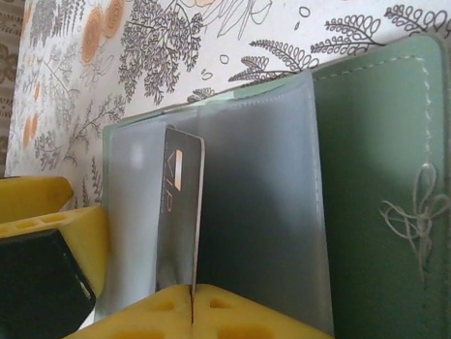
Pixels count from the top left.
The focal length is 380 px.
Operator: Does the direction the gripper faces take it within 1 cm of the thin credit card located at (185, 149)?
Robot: no
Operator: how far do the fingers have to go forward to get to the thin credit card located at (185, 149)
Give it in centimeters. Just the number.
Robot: 2.6
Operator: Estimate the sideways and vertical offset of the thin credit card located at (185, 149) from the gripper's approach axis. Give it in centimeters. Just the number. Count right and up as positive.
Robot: [-0.1, 3.0]
